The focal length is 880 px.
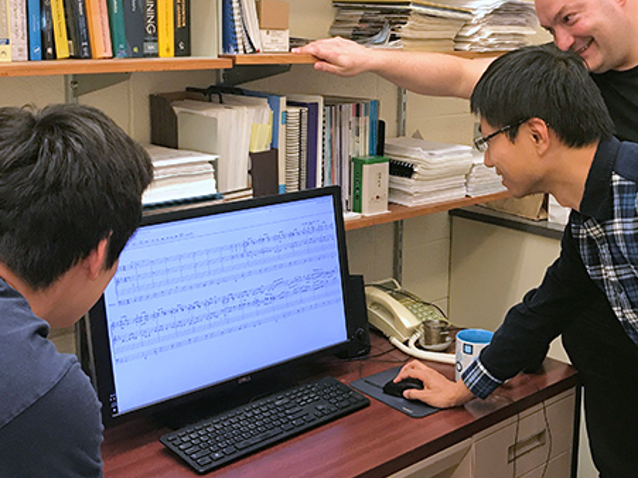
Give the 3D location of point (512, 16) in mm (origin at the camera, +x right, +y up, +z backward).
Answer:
(595, 684, -2647)

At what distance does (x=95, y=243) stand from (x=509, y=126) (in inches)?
35.0

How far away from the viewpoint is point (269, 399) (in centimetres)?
198

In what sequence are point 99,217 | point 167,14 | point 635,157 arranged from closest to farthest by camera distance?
point 99,217 → point 635,157 → point 167,14

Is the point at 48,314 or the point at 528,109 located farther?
the point at 528,109

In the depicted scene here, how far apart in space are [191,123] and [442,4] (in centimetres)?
84

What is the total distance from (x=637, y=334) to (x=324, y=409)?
0.68 meters

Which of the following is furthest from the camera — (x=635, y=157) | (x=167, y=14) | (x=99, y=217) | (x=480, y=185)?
(x=480, y=185)

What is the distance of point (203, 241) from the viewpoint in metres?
1.90

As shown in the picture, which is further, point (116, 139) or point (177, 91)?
point (177, 91)

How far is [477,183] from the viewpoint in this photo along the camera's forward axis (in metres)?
2.68

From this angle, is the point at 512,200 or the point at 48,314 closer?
the point at 48,314

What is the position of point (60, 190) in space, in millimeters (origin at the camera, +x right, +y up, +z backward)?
(-320, 61, -1107)

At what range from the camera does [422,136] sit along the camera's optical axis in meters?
2.94

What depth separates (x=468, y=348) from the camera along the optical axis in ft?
6.84

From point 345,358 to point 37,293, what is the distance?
1.24 metres

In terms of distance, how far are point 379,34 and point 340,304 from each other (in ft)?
2.48

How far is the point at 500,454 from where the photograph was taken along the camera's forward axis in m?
2.07

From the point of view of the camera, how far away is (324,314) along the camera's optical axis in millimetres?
2153

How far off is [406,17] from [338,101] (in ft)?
0.96

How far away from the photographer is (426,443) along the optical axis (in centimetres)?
184

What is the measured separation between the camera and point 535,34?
2.98 meters

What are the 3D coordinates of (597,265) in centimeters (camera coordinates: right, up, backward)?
(56, -5, -173)
